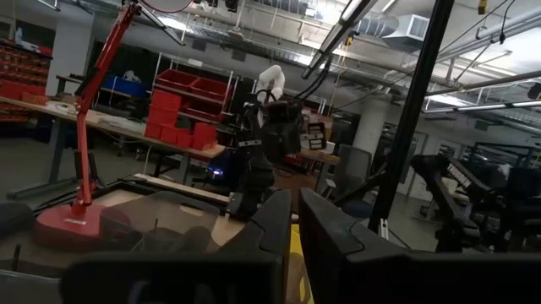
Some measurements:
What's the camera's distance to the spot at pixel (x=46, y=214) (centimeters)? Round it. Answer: approximately 48 cm
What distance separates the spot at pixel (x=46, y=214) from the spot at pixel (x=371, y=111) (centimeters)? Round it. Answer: approximately 503 cm
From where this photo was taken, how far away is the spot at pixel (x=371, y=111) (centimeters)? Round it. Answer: approximately 492 cm
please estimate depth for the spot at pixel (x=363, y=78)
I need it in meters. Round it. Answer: approximately 4.83 m
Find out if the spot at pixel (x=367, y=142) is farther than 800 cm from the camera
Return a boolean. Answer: false
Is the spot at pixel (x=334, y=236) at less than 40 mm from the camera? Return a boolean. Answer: false
